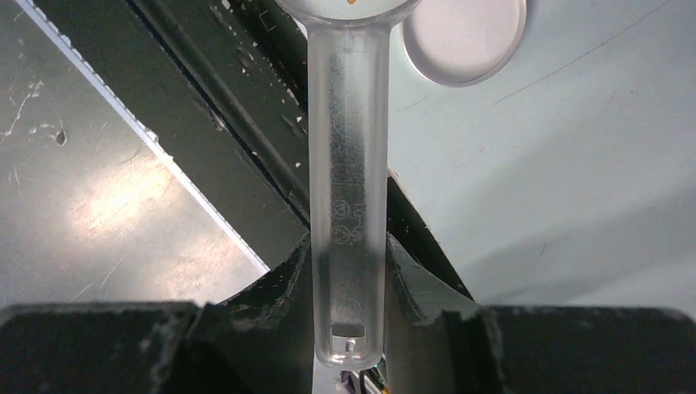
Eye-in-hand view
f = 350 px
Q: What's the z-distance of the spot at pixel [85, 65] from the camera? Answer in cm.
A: about 27.3 cm
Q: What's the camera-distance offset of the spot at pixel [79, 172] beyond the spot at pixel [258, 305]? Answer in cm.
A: about 23.4 cm
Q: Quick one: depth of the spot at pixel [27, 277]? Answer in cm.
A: about 36.3 cm
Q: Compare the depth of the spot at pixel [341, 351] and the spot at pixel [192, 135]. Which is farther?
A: the spot at pixel [192, 135]
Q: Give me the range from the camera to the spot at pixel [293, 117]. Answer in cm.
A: about 28.4 cm
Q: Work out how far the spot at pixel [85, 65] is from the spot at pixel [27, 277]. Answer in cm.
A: about 24.4 cm
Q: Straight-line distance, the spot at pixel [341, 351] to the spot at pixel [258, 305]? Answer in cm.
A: about 5.6 cm
